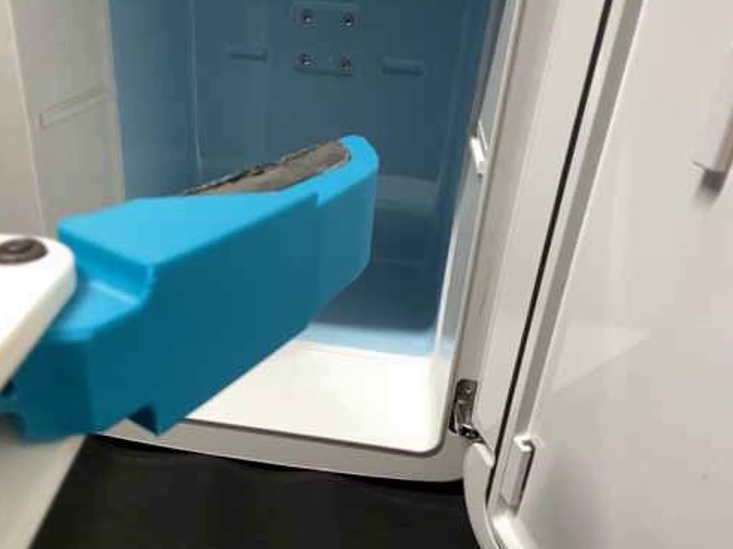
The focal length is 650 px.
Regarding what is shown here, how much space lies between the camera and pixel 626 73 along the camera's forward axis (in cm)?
21.4

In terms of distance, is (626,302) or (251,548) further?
(251,548)

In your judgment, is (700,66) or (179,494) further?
(179,494)

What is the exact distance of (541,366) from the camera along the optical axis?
0.27 meters

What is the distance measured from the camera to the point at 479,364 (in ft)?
1.07

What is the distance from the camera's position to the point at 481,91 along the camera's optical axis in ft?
1.08

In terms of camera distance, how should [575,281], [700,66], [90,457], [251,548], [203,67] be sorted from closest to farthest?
[700,66] → [575,281] → [251,548] → [90,457] → [203,67]

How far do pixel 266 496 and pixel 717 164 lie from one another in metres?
0.27

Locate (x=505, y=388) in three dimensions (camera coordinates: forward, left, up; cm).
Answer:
(29.4, -6.1, -5.0)

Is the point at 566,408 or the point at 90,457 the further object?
the point at 90,457

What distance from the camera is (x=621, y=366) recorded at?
0.23 m

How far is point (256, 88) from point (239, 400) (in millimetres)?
234

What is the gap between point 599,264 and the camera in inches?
9.22

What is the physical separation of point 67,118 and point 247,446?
19.9 cm

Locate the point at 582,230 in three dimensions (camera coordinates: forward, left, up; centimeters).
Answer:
(24.0, -7.8, 1.6)

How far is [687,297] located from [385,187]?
0.32 metres

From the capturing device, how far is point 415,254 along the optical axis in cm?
52.2

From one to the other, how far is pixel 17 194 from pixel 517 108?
233 millimetres

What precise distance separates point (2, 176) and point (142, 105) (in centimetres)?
12.3

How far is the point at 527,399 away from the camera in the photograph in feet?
0.92

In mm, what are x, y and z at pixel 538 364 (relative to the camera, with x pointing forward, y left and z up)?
(271, -70, -37)

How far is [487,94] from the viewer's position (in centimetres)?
31.0

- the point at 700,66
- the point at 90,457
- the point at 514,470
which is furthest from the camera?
the point at 90,457
